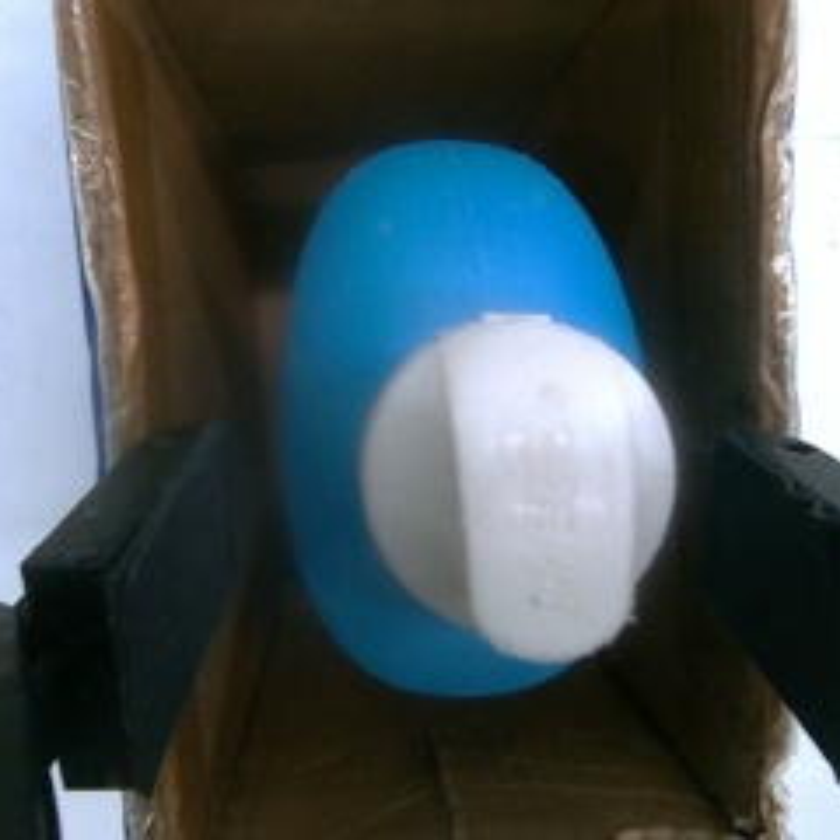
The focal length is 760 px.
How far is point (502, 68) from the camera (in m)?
0.184
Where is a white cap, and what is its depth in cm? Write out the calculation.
Position in the image: (519, 456)
Opposite edges: (373, 419), (659, 542)
Size in pixels = sqrt((659 - 373)^2 + (542 - 419)^2) = 311 px
Real size ≈ 3.2 cm
Distance = focal length * real size / size in pixels = 760 * 3.2 / 311 = 7.8 cm
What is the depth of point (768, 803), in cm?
11.4
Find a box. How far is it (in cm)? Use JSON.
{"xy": [236, 96], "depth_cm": 18.8}
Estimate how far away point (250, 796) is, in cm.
14.6
